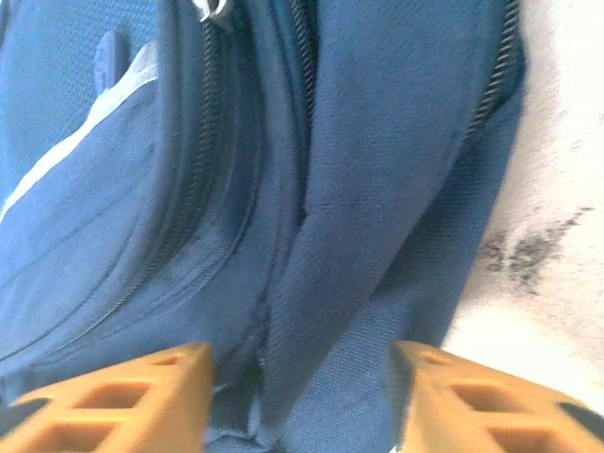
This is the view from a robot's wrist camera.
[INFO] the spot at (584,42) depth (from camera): 83 mm
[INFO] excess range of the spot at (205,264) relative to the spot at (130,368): 22 mm
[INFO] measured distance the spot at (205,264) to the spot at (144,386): 34 mm
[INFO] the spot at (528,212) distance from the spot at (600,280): 21 mm
